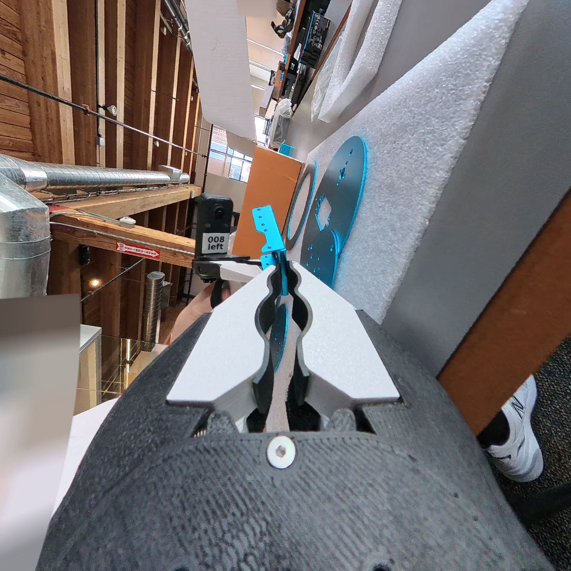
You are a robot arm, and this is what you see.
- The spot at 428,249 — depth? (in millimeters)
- Depth: 87 millimeters.
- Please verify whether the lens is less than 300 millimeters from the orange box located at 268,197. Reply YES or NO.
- NO
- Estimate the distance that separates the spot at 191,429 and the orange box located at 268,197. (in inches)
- Estimated: 16.7 inches.
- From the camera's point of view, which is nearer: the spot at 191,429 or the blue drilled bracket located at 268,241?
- The closer one is the spot at 191,429.
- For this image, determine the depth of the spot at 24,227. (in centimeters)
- The depth is 183.0 centimeters.
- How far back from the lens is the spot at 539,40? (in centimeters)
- Somewhere near 6.5 centimeters.
